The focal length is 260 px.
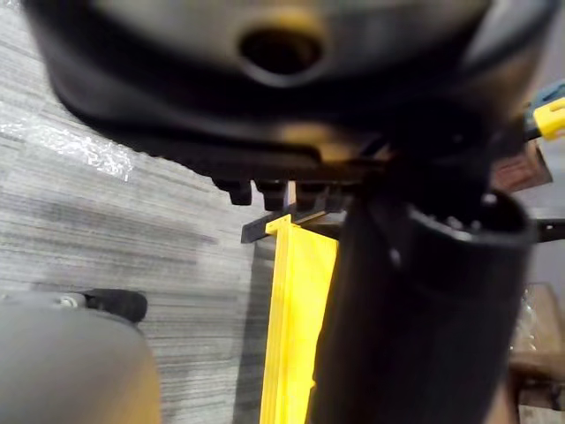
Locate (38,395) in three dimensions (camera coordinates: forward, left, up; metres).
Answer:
(0.095, 0.094, -0.061)

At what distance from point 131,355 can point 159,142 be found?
0.129 metres

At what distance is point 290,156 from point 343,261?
31mm

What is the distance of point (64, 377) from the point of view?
0.107 meters

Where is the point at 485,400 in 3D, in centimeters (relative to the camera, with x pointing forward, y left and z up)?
(6.8, -4.9, -4.4)

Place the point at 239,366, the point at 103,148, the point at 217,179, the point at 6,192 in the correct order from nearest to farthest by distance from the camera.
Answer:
the point at 217,179, the point at 6,192, the point at 103,148, the point at 239,366

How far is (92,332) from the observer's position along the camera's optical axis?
0.132m

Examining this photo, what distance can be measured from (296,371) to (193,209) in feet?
1.466

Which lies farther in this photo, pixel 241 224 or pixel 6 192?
pixel 241 224

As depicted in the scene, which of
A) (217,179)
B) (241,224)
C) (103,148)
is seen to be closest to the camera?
(217,179)

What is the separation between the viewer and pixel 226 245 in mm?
709

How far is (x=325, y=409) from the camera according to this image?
0.219ft

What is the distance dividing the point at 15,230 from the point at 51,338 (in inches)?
21.08

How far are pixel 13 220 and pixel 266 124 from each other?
0.647m

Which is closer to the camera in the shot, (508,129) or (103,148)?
(508,129)

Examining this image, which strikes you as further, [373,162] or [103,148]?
[103,148]

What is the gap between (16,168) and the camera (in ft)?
1.600

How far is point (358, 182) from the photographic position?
0.068 m

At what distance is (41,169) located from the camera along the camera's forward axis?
1.673 ft

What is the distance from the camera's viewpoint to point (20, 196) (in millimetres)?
484

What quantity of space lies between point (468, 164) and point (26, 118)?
2.477 feet

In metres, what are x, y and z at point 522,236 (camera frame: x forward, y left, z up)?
(0.060, -0.052, -0.002)

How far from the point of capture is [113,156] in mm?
591
